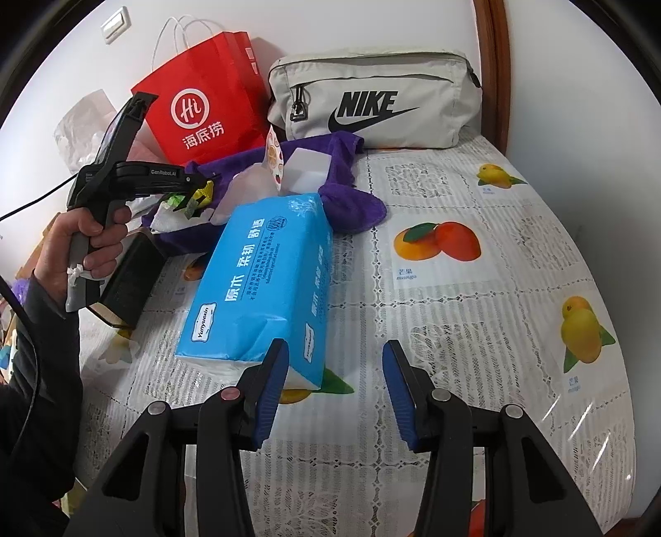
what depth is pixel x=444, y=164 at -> about 31.2 centimetres
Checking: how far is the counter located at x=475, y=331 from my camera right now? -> about 16.5 centimetres
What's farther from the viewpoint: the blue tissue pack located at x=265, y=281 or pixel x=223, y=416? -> the blue tissue pack located at x=265, y=281
